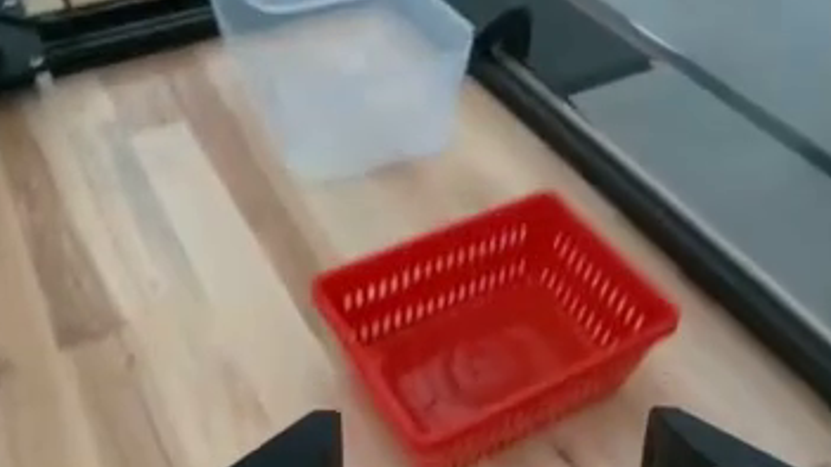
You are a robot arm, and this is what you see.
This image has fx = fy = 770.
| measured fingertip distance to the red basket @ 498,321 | 341 millimetres |
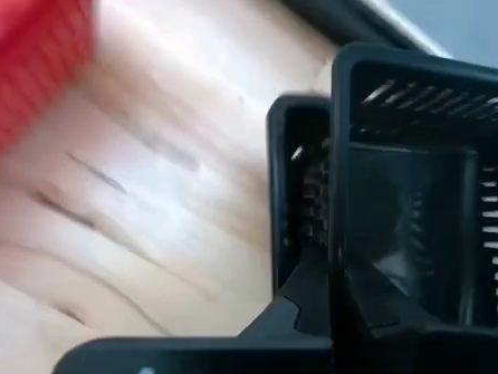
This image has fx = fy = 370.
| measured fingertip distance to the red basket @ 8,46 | 111 millimetres |
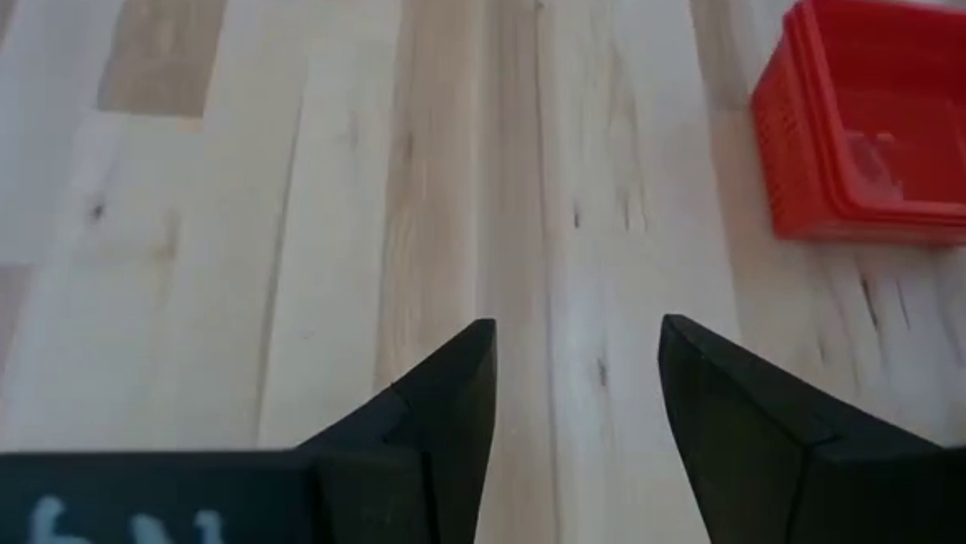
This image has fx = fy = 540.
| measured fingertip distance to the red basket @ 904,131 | 311 millimetres |
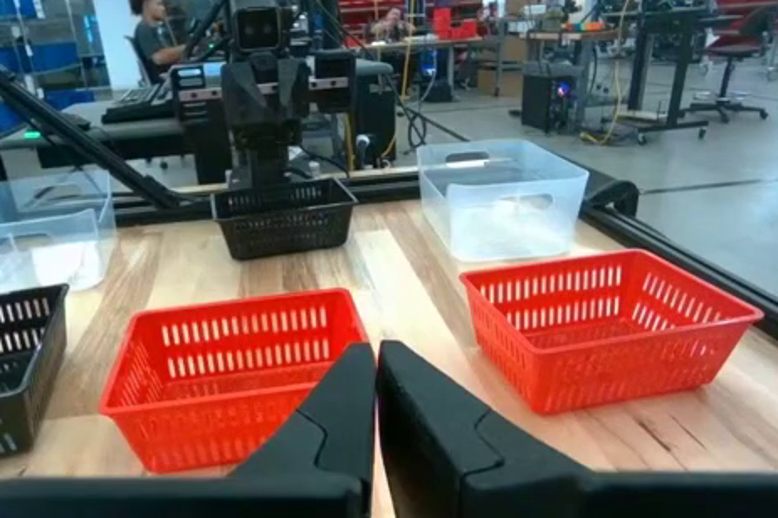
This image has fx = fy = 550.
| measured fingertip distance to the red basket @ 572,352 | 242 millimetres |
